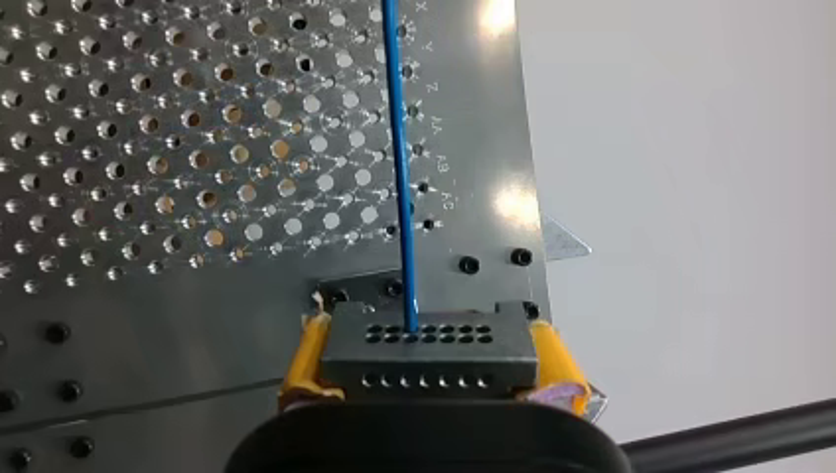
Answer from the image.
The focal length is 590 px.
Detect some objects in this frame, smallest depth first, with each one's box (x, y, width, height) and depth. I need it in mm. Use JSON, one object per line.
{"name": "black screw", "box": [45, 323, 26, 22], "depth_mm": 297}
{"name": "black screw", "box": [0, 390, 20, 24], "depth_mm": 297}
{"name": "perforated metal plate", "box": [0, 0, 548, 434], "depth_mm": 299}
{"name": "black screw", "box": [57, 380, 26, 22], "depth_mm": 300}
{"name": "black screw", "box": [69, 438, 26, 21], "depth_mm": 304}
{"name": "black screw", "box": [384, 280, 20, 18], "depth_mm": 312}
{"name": "black screw", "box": [459, 256, 22, 20], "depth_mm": 322}
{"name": "black screw", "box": [511, 248, 21, 18], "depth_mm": 324}
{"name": "black tube", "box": [621, 400, 215, 73], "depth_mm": 388}

